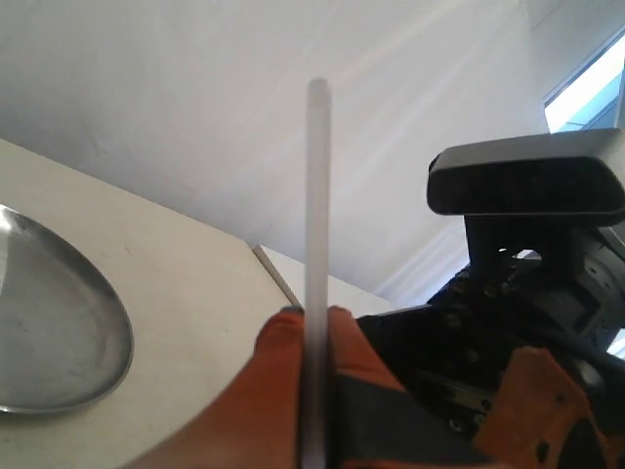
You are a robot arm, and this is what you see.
1. In this camera frame, is the steel plate located at (58, 343) above or below where the gripper is pointing, i.e. should it move up or down?
Down.
2. How far ahead along the tool axis is the steel plate located at (58, 343) from the TCP?
~284 mm.
3. Does the steel plate located at (58, 343) appear on the left or right relative to the tool tip?
Left.
